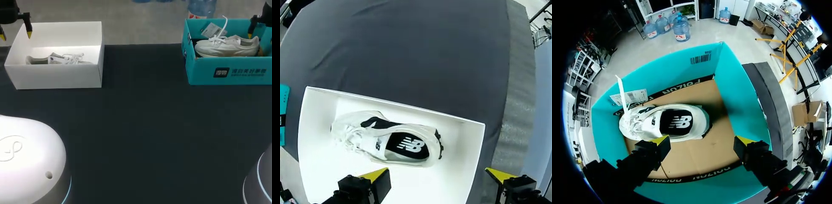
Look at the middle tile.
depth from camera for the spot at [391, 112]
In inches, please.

13.3

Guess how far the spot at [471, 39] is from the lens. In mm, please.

349

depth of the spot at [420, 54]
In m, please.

0.354

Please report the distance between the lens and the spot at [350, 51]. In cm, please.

38.4

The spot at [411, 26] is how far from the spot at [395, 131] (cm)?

32.5

